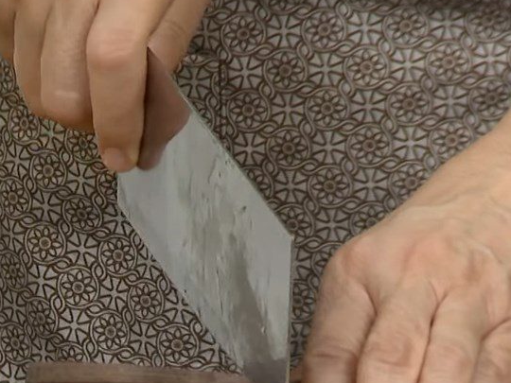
dist the cleaver knife at [211, 234] to the wooden knife handle at [160, 113]: 0.062 metres
distance from camera to the cleaver knife: 0.802 metres
